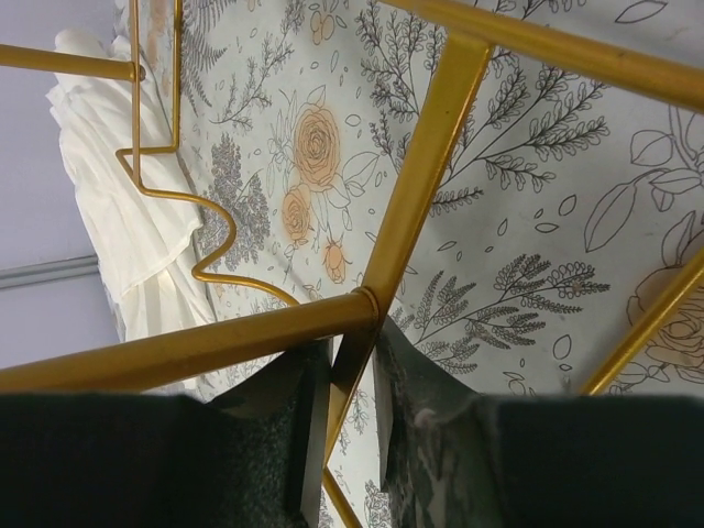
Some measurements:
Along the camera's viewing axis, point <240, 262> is 298 millimeters out.
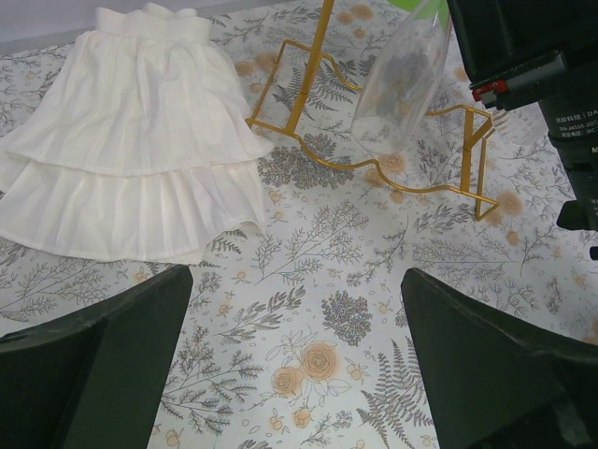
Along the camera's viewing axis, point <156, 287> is 117 millimeters out.
